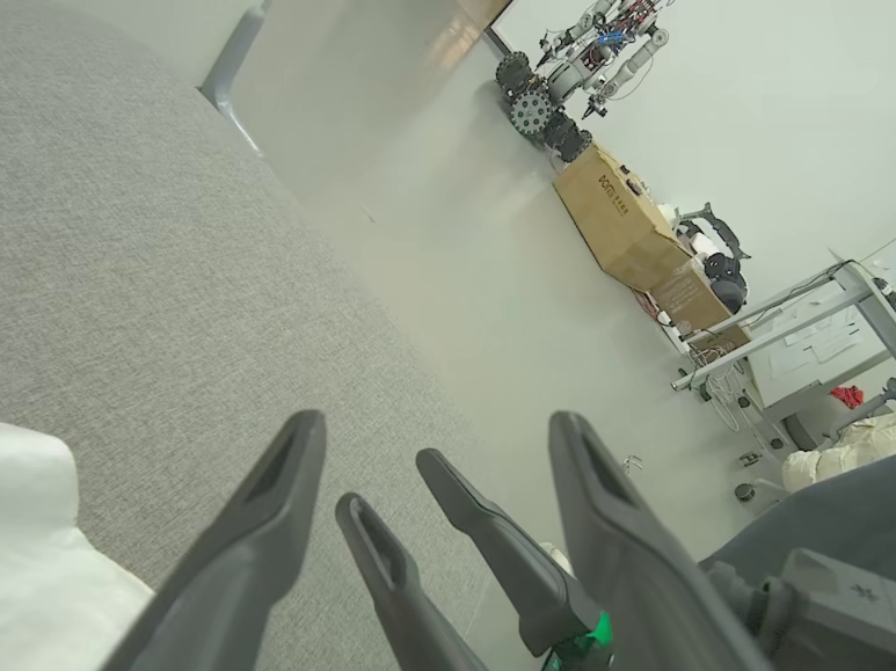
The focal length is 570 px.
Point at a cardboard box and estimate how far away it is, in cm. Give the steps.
Position in the image: (648, 262)
Edge pixels: (579, 158), (691, 330)
Span in the image = √((691 − 579)² + (330 − 158)²) = 205 px
Actual span ≈ 109.0 cm
Distance from the camera = focal length × actual span / span in the image = 570 × 109.0 / 205 = 303.1 cm
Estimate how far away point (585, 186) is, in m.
2.815
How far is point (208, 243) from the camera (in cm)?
33.1
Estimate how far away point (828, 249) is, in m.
3.324
